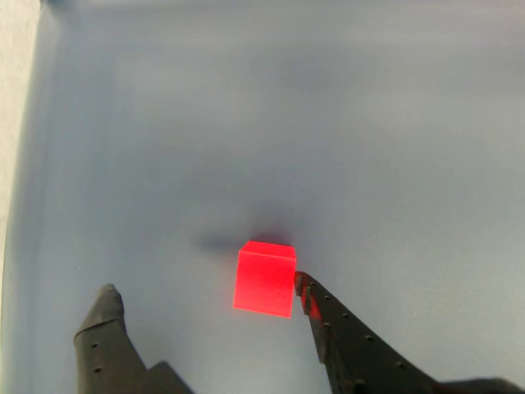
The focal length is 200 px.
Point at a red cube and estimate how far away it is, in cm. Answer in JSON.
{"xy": [264, 280], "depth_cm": 11.2}
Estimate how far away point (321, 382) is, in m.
0.143
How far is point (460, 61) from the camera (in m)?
0.140
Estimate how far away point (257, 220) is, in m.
0.148
